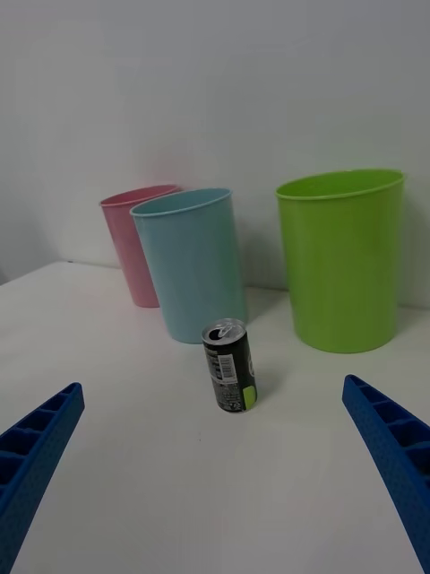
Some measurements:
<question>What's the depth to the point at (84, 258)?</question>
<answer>1.094 m</answer>
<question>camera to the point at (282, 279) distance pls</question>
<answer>0.692 m</answer>
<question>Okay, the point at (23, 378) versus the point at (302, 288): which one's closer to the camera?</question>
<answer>the point at (302, 288)</answer>
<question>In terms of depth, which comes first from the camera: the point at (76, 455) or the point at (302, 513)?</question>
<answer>the point at (302, 513)</answer>
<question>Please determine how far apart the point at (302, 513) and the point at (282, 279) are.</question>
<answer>0.448 m</answer>
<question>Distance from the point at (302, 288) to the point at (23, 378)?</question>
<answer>0.472 m</answer>
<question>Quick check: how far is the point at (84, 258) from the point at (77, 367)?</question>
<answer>0.585 m</answer>
